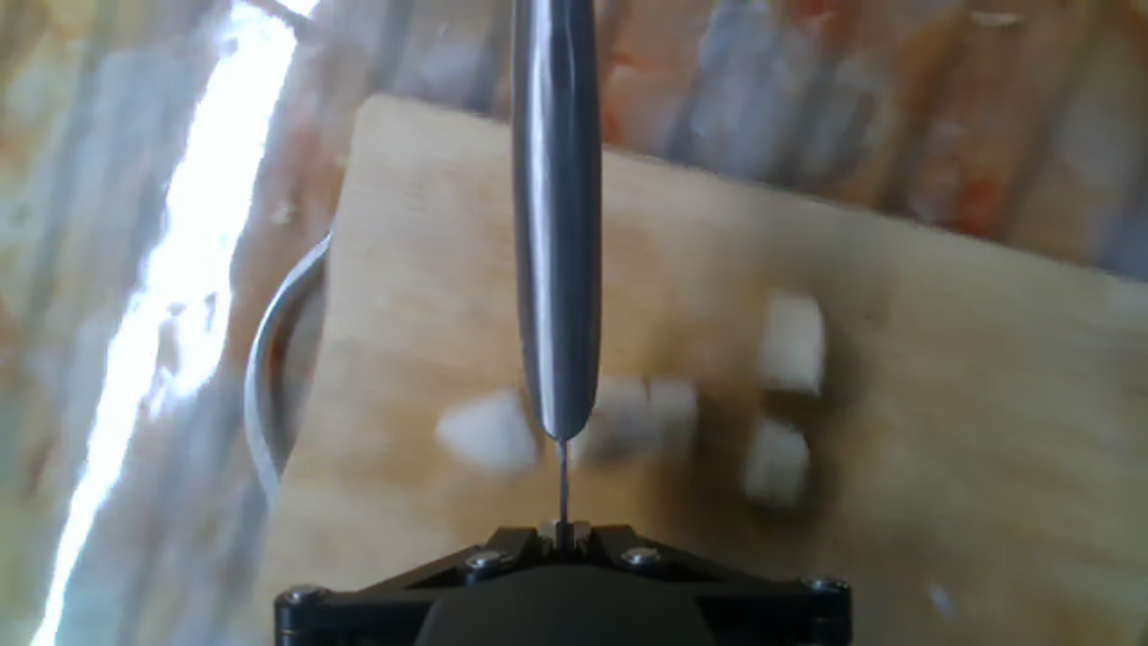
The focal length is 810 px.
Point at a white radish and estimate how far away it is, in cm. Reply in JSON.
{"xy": [791, 359], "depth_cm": 29.3}
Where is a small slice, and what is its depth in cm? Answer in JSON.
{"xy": [485, 427], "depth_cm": 31.2}
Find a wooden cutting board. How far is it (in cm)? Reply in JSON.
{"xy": [974, 514], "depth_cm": 29.3}
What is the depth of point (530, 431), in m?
0.312
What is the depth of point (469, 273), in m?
0.306
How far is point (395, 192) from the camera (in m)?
0.306
